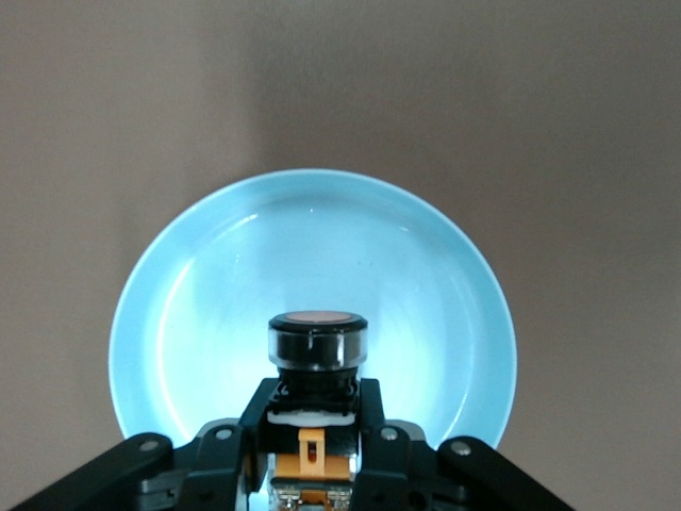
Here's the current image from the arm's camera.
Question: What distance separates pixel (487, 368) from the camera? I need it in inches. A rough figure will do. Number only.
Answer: 8

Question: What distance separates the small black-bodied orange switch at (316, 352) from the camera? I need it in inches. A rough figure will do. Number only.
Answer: 5

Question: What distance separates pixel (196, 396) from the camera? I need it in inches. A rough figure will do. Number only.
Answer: 8

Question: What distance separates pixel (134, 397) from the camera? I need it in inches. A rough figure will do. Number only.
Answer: 8

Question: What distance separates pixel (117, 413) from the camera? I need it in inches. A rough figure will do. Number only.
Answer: 7

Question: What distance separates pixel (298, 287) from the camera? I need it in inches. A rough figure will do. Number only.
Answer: 8

